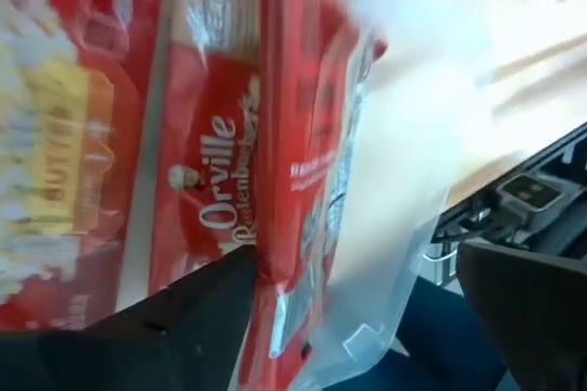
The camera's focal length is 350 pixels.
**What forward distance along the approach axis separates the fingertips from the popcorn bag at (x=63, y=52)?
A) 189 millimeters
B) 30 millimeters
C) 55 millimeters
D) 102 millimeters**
B

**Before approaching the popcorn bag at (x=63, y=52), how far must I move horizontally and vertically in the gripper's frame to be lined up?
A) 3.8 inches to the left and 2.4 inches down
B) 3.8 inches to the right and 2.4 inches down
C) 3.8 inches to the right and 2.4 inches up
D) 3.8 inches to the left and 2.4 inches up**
D

